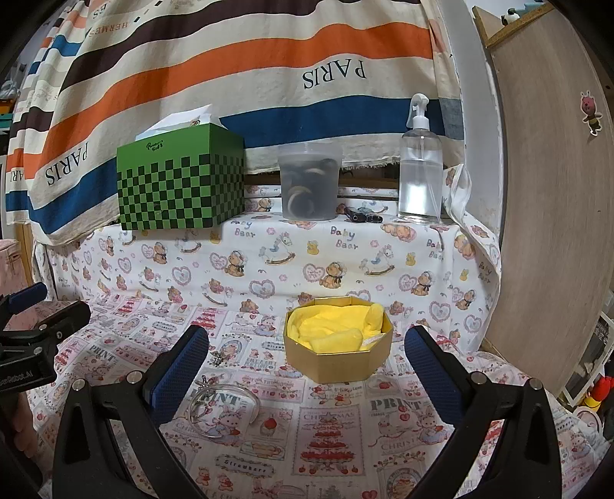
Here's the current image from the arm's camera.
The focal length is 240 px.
**Tell me whether point (192, 334) is closer to the camera than point (323, 207).**
yes

**If you measured straight from point (233, 344) to point (237, 165) with a ruler, what would you get, in cm?**
26.4

**Who is nearer to the camera, point (246, 333) or point (237, 165)?**
point (246, 333)

**distance from point (326, 261) to point (192, 334), in cm?**
22.9

